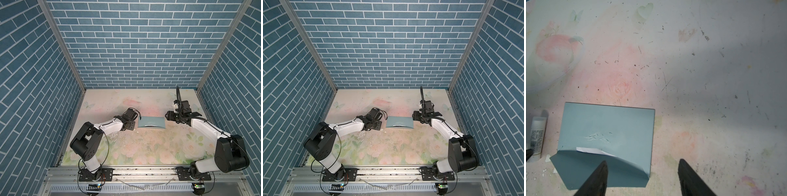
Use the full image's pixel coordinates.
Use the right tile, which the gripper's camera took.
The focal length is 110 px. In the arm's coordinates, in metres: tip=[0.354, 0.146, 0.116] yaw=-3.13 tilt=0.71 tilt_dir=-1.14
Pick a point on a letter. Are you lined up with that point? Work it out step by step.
Letter: at (592, 150)
Going straight down, the gripper lands at: (659, 144)
Gap right in the picture ≈ -0.139 m
Gap up in the picture ≈ -0.018 m
Picture right, in the arm's axes = (cos(yaw), sin(yaw)) = (cos(-3.13), sin(-3.13)) = (-1.000, -0.012)
Picture up, in the arm's axes = (-sin(yaw), cos(yaw)) = (0.012, -1.000)
Move = gap right × picture right + gap up × picture up = -0.139 × (-1.000, -0.012) + (-0.018) × (0.012, -1.000) = (0.139, 0.020) m
Goal = tip + move = (0.354, 0.146) + (0.139, 0.020) = (0.493, 0.166) m
Length of the move = √(0.139² + 0.020²) = 0.140 m
Lined up (within 0.02 m)? 0.140 ≥ 0.02, so no
